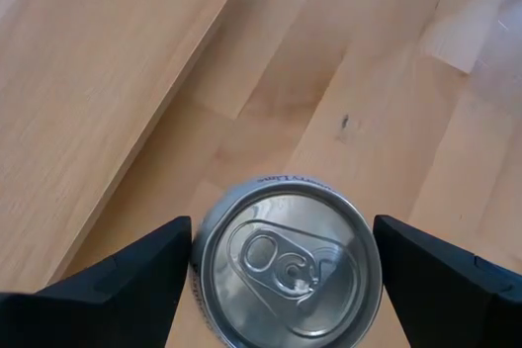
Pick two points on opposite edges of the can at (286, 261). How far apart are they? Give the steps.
Physical size: about 5.6 cm
Endpoints: (191, 261), (379, 261)
Size in the image = 379 - 191 = 188 px
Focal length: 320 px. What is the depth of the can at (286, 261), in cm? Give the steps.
Distance from the camera = focal length * physical size / size in the image = 320 * 5.6 / 188 = 9.5 cm
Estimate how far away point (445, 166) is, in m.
0.231
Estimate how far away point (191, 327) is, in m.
0.203
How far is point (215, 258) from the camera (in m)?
0.095
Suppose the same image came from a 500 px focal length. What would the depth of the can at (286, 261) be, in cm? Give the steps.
Distance from the camera = focal length * physical size / size in the image = 500 * 5.6 / 188 = 14.9 cm
